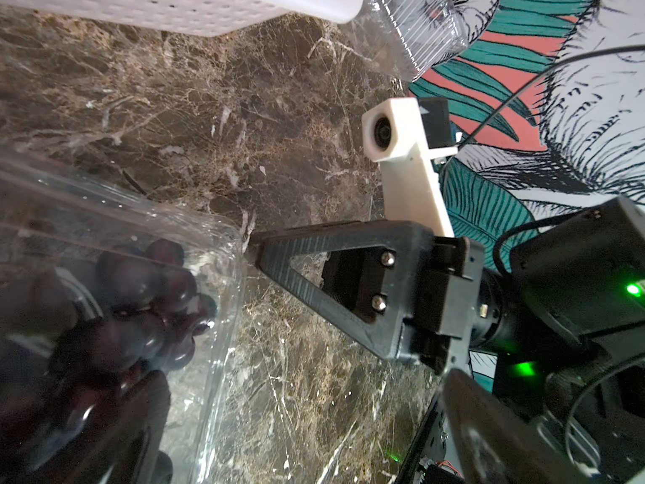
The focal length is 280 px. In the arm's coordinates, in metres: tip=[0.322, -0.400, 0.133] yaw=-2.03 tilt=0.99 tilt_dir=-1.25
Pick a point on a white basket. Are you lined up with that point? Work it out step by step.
White basket: at (181, 6)
Going straight down, the gripper lands at: (162, 335)
Gap right in the image ≈ -0.025 m, ignoring height (the point only appears right of the landing spot because of the viewpoint)
Gap up in the image ≈ 0.158 m
Image right, in the arm's axes = (cos(yaw), sin(yaw)) = (cos(-2.03), sin(-2.03)) = (-0.443, -0.896)
Image up, in the arm's axes = (-sin(yaw), cos(yaw)) = (0.896, -0.443)
Move = gap right × image right + gap up × image up = -0.025 × (-0.443, -0.896) + 0.158 × (0.896, -0.443) = (0.153, -0.048) m
Goal = tip + move = (0.322, -0.400) + (0.153, -0.048) = (0.475, -0.448) m
Distance to move = √(0.153² + (-0.048)²) = 0.160 m
Lined up (within 0.02 m)? 0.160 ≥ 0.02, so no
